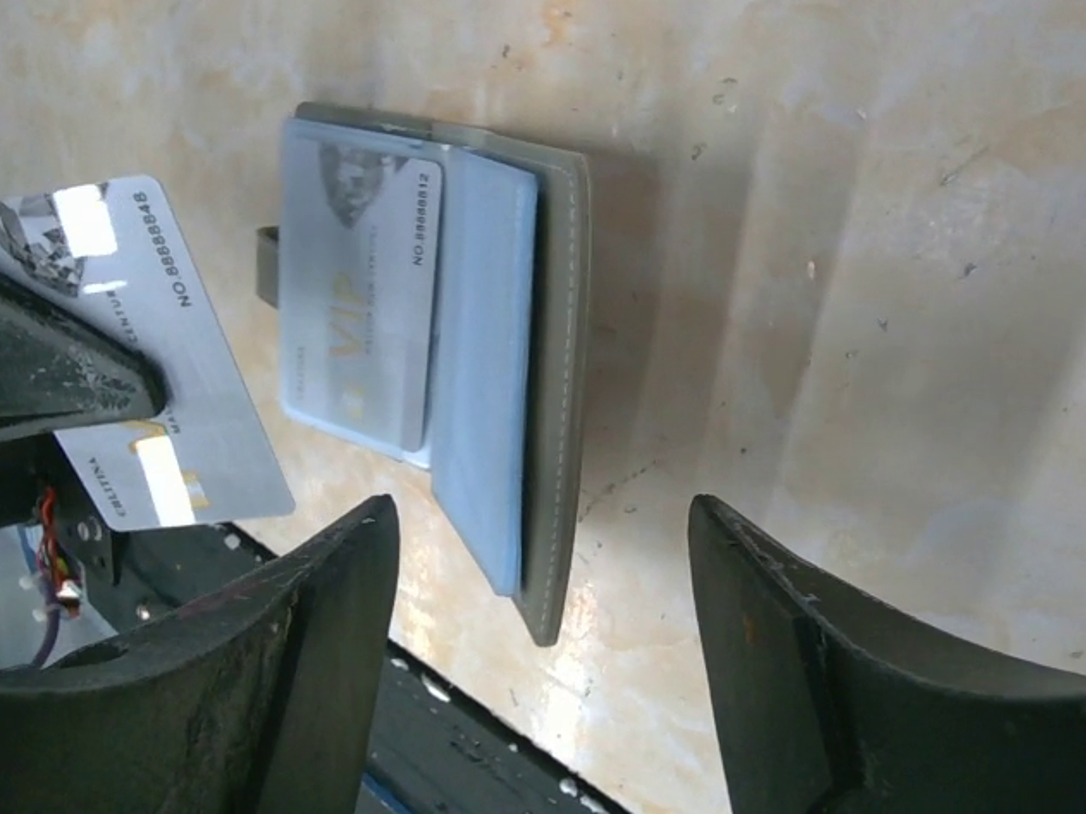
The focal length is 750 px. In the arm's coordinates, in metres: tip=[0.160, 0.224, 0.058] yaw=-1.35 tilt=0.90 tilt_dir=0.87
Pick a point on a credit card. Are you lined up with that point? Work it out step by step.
Credit card: pixel (362, 190)
Going straight down, the gripper lands at: (556, 503)
Offset right in the image ≈ -0.087 m
Offset up in the image ≈ 0.069 m
Image right, in the arm's axes = (cos(yaw), sin(yaw)) = (cos(-1.35), sin(-1.35)) = (0.219, -0.976)
Image up, in the arm's axes = (-sin(yaw), cos(yaw)) = (0.976, 0.219)
Move = offset right × image right + offset up × image up = -0.087 × (0.219, -0.976) + 0.069 × (0.976, 0.219) = (0.048, 0.100) m
Target = tip + move = (0.160, 0.224) + (0.048, 0.100) = (0.208, 0.324) m
Distance to move = √(0.048² + 0.100²) = 0.111 m
Lined up (within 0.02 m)? 0.111 ≥ 0.02, so no
